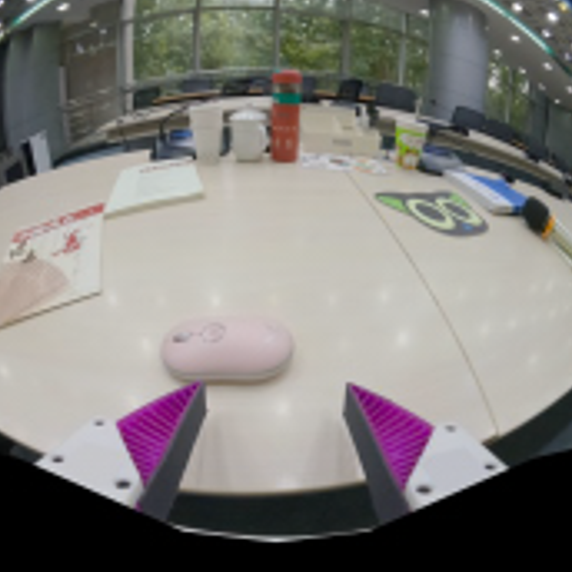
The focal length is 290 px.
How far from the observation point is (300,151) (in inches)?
27.93

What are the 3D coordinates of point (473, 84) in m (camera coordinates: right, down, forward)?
(2.694, -2.793, 2.620)

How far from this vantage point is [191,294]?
29.0 cm

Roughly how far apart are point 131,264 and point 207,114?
0.40 meters

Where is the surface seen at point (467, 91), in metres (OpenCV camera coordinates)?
(2.585, -2.690, 2.728)

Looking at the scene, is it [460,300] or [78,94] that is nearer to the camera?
[460,300]

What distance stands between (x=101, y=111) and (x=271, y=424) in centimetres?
583.0

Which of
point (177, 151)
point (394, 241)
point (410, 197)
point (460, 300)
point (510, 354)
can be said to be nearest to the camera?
point (510, 354)

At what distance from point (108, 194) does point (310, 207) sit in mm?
408

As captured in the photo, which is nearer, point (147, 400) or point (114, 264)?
point (147, 400)

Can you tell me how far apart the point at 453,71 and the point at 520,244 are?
4.13 m

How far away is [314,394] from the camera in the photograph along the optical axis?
0.701 ft

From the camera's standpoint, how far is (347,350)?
247 mm

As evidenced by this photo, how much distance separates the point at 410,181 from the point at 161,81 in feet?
17.34

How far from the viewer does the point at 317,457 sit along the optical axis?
0.17m

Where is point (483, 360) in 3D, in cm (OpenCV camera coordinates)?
(20.0, 7.6, 23.5)

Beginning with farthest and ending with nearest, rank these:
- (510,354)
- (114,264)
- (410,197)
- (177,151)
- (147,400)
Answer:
1. (177,151)
2. (410,197)
3. (114,264)
4. (510,354)
5. (147,400)

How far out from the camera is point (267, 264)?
13.20 inches

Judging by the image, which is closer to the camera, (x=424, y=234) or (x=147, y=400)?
(x=147, y=400)

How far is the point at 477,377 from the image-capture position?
8.72 inches

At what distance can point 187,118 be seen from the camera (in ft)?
5.02

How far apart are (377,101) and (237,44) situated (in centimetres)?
297.6

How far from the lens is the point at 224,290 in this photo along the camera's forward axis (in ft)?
0.97
